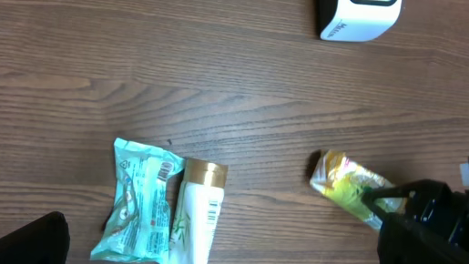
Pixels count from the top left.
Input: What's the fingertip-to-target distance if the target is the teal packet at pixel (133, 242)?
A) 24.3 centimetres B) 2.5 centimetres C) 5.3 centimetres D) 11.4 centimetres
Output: A)
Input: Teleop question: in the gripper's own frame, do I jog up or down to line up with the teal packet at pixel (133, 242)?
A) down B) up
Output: A)
